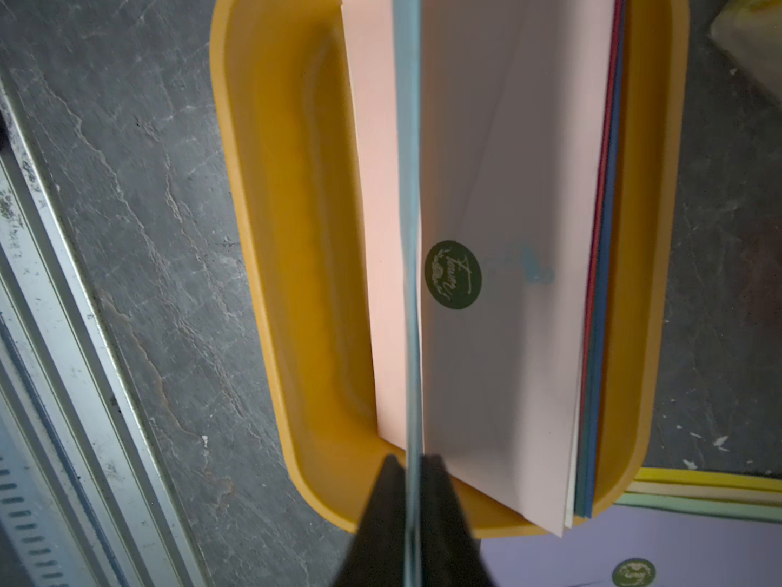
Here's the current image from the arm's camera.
Measure how far the cream envelope @ (517, 11) is from the gripper's fingertips. Report lengths in centimeters. Tell me briefly.

The straight-line distance between the gripper tips and the cream envelope @ (517, 11) is 13.5 cm.

Measure how far the lilac paper envelope @ (697, 552) is from the gripper's fingertips. Report lengths in centimeters. Tell me briefly.

The straight-line distance between the gripper tips and the lilac paper envelope @ (697, 552) is 29.0 cm.

